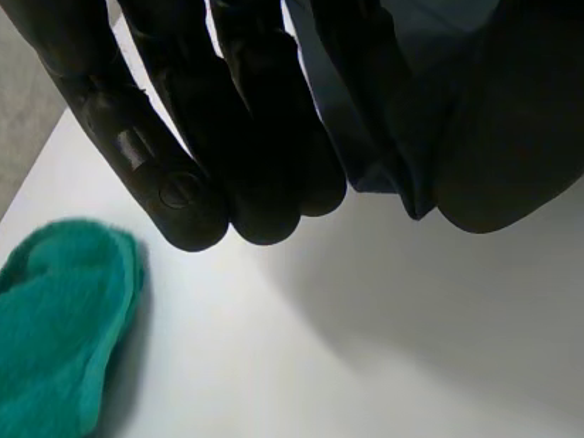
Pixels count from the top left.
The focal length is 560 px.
**please estimate depth for the point at [365, 305]
A rough figure will do. Don't use digits.**
nineteen centimetres

**Give an estimate of the distance between the point at [365, 305] and the point at [313, 275]. A rough figure will do. Don't use digits.**
three centimetres

**How far is the point at [410, 321] from the point at [175, 322]? A rough figure will do. Don't use digits.**
twelve centimetres

**Would you say the point at [410, 321] sits under 10 centimetres away from the camera? Write 1 for yes and 0 for no.**
0

**Is the point at [313, 275] at less than 10 centimetres from the camera? Write 1 for yes and 0 for no.**
0

